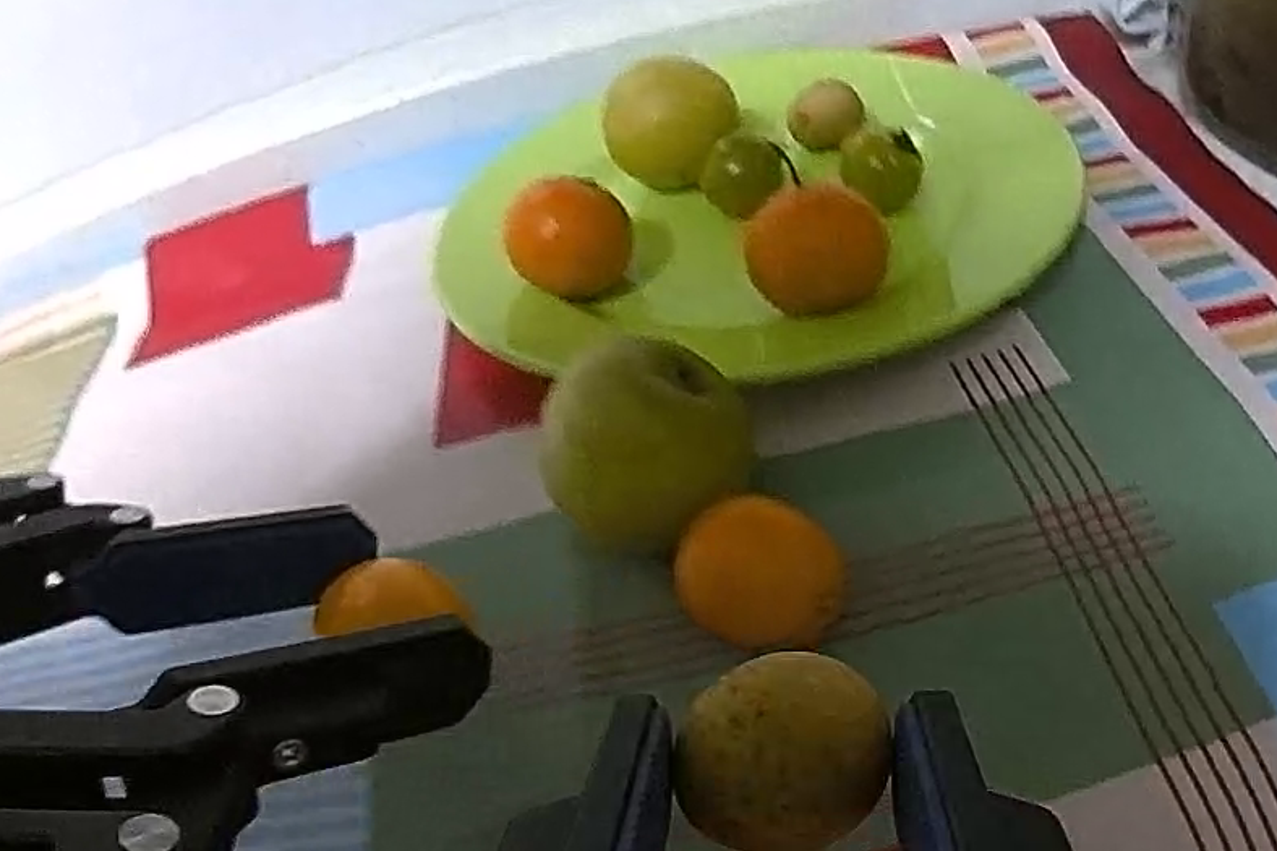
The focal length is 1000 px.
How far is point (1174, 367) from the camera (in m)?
0.261
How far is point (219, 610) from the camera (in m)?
0.160
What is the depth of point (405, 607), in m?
0.162
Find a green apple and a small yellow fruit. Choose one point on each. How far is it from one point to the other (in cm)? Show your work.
Green apple: pixel (645, 430), depth ≈ 21.1 cm
Small yellow fruit: pixel (788, 744), depth ≈ 10.9 cm
Offset across the image ≈ 4.7 cm
Depth offset = 21.1 − 10.9 = 10.2 cm
Distance = √(offset across the image² + depth offset²) = √(4.7² + 10.2²) = 11.2 cm
